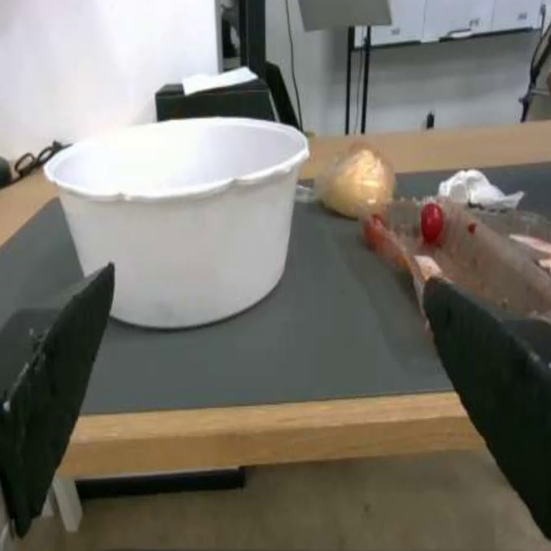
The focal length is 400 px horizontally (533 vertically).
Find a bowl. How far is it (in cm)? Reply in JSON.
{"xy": [183, 214], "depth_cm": 27.6}
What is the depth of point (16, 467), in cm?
7.8
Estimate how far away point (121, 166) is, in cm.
45.4
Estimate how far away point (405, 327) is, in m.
0.31
